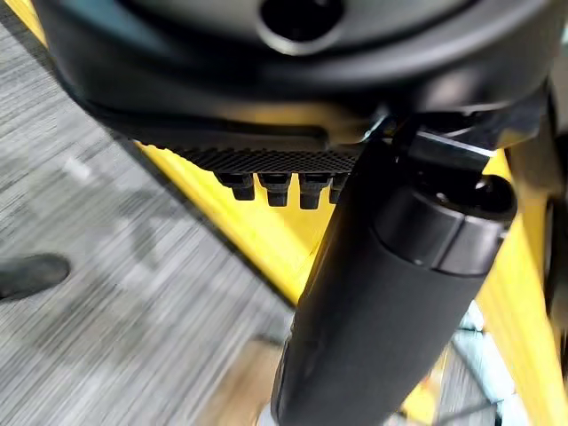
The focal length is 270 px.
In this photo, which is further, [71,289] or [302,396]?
[71,289]

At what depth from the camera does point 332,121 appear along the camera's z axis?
0.054 meters

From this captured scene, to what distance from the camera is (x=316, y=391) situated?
3.42 inches

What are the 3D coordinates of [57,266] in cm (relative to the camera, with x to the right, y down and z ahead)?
(-46.1, 8.2, 50.9)

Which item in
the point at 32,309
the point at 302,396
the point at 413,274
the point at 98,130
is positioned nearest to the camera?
the point at 413,274

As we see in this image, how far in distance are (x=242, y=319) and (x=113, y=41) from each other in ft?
2.320

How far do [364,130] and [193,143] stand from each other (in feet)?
0.131

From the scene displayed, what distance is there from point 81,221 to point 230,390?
0.464m

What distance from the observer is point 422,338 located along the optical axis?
6.9 centimetres

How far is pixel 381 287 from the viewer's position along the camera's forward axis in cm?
6.5

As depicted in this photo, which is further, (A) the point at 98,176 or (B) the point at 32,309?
(A) the point at 98,176

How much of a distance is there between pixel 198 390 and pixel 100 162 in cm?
52.5

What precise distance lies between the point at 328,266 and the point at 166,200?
617 millimetres

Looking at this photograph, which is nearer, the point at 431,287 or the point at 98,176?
the point at 431,287

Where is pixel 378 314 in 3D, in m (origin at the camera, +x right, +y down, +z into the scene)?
(0.020, 0.023, 0.068)

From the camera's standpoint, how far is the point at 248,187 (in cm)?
15.9

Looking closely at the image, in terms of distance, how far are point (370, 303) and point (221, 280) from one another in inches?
26.05

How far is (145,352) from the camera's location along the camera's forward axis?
578mm

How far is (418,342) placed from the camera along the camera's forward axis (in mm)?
69

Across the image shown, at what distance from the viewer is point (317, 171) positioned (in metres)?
0.100

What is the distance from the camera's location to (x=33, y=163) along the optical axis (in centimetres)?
51.4

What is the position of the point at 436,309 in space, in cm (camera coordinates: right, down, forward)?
(3.3, 2.0, 6.4)

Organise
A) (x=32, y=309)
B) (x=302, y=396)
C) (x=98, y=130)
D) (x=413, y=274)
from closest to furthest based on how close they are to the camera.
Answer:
(x=413, y=274)
(x=302, y=396)
(x=32, y=309)
(x=98, y=130)
